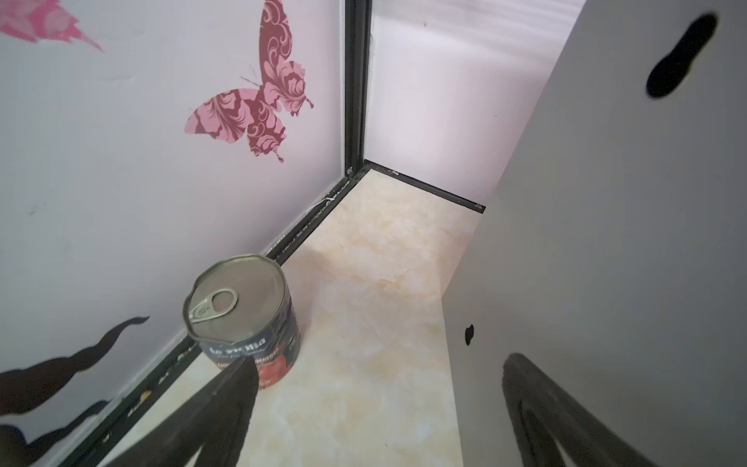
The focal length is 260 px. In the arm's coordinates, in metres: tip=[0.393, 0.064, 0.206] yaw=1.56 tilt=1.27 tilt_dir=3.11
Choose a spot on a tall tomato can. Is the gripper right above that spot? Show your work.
Tall tomato can: pixel (239, 315)
Where the gripper would land: (356, 456)
Offset right in the picture ~ -0.095 m
Offset up in the picture ~ 0.065 m
Picture right, in the arm's axes = (cos(yaw), sin(yaw)) = (cos(1.56), sin(1.56)) = (0.011, 1.000)
Picture up, in the arm's axes = (-sin(yaw), cos(yaw)) = (-1.000, 0.011)
Move = offset right * picture right + offset up * picture up = -0.095 * (0.011, 1.000) + 0.065 * (-1.000, 0.011) = (-0.066, -0.094) m
Goal = tip + move = (0.393, 0.064) + (-0.066, -0.094) = (0.327, -0.030) m
Distance to move = sqrt((-0.066)**2 + (-0.094)**2) = 0.115 m
Lined up (within 0.02 m)? 0.115 >= 0.02, so no
